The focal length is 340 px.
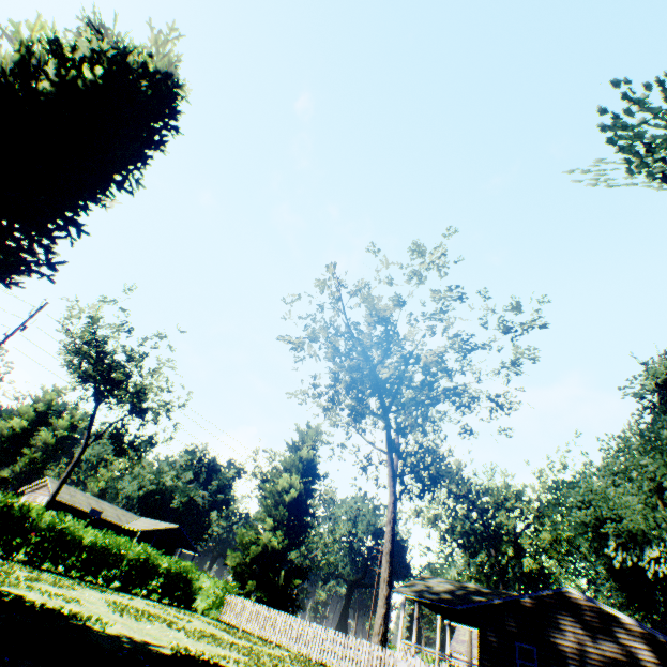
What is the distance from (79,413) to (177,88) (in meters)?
86.0

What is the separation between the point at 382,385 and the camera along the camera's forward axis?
938 inches

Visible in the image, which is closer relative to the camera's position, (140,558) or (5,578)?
(5,578)

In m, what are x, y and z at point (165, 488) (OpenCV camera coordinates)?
(-32.48, 30.10, 65.94)

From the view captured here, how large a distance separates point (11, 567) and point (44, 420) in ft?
247

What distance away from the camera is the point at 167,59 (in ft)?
50.6

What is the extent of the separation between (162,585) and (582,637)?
2383cm

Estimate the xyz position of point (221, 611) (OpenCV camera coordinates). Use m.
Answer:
(-6.55, 16.27, 19.80)

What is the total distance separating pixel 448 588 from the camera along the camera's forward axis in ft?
82.1

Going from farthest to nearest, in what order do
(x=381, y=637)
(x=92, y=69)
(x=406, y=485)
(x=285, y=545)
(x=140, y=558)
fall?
1. (x=285, y=545)
2. (x=406, y=485)
3. (x=140, y=558)
4. (x=381, y=637)
5. (x=92, y=69)

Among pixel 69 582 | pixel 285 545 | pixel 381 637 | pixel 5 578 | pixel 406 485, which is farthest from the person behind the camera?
pixel 285 545

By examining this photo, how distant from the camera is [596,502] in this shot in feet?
82.2

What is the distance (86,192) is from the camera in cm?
1197

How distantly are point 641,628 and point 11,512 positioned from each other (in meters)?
31.6

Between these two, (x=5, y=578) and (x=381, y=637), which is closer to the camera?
(x=5, y=578)

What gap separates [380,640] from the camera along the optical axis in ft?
53.4

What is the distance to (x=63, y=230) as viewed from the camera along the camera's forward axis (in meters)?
12.6

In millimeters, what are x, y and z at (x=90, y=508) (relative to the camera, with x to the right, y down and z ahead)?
(-32508, 23404, 45577)

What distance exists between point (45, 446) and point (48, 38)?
86.8m

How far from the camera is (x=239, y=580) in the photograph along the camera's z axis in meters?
25.9

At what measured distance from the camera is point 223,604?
65.8 feet

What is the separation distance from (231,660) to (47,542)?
1274 centimetres

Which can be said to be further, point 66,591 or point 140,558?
point 140,558
